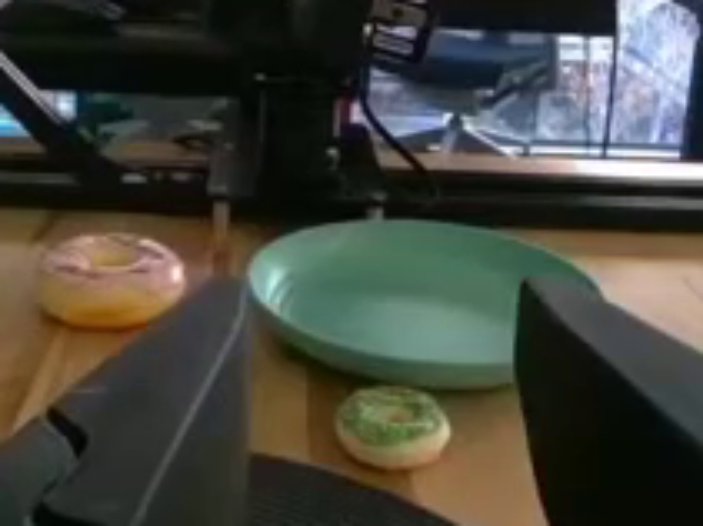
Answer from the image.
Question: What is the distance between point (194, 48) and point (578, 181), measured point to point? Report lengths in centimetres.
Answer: 43.5 centimetres

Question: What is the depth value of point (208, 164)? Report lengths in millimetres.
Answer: 799 millimetres

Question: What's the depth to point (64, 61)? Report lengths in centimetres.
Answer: 102.6 centimetres

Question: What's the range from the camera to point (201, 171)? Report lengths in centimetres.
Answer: 79.6 centimetres

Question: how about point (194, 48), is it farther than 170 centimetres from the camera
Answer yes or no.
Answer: no

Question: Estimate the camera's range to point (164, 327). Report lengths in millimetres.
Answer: 91 millimetres

